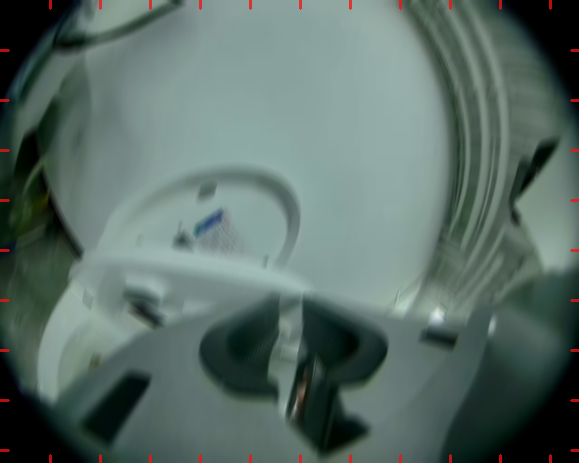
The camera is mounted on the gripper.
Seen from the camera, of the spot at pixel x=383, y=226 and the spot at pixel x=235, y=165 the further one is the spot at pixel x=383, y=226.
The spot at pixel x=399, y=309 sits 172.0 cm from the camera.
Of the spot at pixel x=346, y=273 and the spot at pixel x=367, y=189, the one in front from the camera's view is the spot at pixel x=367, y=189.
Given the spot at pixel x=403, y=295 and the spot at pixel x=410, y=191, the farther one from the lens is the spot at pixel x=403, y=295.
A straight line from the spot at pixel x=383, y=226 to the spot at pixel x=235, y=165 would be 67.5 cm long.
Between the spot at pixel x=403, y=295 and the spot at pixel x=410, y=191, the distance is 153.0 cm.
